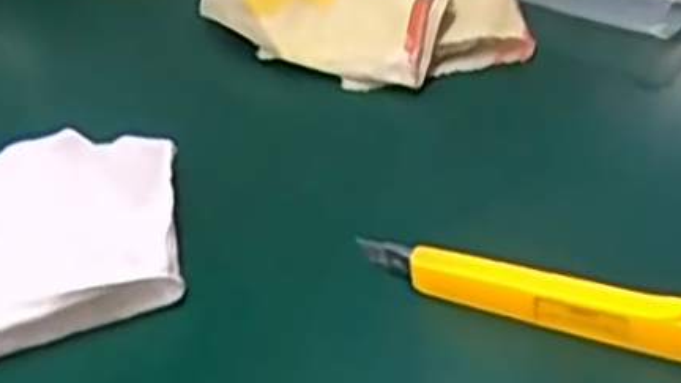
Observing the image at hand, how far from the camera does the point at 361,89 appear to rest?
491 millimetres

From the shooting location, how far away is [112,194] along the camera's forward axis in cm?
42.0

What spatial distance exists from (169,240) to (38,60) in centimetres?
28.0

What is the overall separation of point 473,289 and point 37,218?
0.538 ft

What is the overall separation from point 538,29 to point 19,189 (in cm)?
24.0

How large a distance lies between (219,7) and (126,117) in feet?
0.283

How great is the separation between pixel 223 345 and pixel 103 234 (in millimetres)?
60

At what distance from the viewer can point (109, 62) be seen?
605 millimetres

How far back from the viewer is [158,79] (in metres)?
0.568

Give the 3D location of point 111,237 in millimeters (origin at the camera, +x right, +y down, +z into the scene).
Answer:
(-83, 16, 404)

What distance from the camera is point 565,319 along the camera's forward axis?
13.96 inches

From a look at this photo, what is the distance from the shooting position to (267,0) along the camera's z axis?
1.691ft

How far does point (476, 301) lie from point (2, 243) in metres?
0.172

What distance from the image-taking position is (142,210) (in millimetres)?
414

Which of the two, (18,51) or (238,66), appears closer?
(238,66)

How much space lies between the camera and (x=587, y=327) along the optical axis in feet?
1.155

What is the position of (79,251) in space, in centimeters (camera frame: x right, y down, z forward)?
(-9.3, 2.1, 39.7)

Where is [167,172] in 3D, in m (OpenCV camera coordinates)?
(-0.066, -0.007, 0.426)

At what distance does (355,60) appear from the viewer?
0.494 meters
